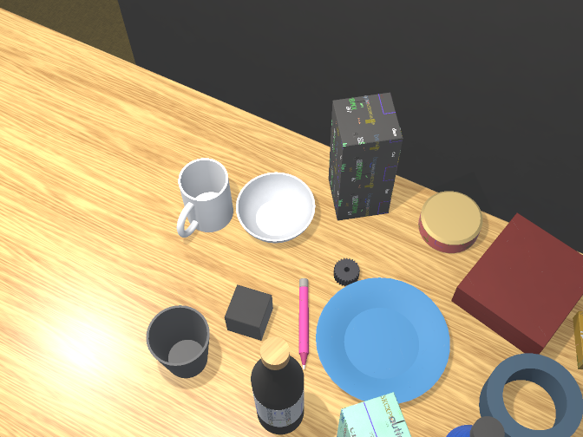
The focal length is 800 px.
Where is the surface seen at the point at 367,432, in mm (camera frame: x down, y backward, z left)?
(225, -838, -80)

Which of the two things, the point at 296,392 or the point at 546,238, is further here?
the point at 546,238

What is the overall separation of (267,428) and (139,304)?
0.814 ft

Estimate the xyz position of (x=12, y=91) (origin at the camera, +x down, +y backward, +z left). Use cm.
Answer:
(-20.4, -126.3, 44.7)

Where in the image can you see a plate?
[383, 340]

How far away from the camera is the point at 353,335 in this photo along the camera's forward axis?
3.464 ft

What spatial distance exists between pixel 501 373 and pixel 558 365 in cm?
7.1

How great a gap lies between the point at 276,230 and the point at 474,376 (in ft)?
1.10

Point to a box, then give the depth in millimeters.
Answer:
(525,284), 1039 millimeters

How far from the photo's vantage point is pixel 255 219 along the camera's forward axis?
3.740 ft

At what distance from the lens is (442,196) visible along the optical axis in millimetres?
1120

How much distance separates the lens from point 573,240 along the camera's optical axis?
166.8 cm

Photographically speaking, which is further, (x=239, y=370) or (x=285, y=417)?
(x=239, y=370)

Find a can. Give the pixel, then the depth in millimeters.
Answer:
(450, 222), 1100 millimeters

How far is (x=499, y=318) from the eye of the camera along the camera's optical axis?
1023 millimetres

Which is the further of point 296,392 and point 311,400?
point 311,400

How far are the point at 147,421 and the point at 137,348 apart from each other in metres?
0.10

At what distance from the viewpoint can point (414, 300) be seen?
1.07 m

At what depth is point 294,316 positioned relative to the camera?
107.4cm

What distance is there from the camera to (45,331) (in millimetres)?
1067
